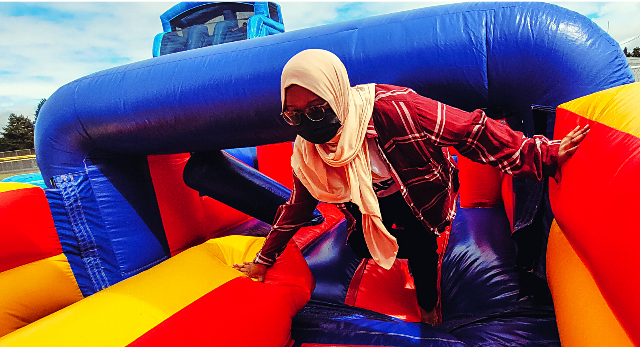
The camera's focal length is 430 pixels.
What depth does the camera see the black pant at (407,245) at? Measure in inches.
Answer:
58 in
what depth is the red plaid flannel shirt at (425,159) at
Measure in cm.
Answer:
122 cm
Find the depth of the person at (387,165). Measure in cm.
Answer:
125 cm
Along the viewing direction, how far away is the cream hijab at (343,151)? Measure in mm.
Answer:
1169 mm
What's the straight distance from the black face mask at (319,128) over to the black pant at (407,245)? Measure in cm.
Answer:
57 cm
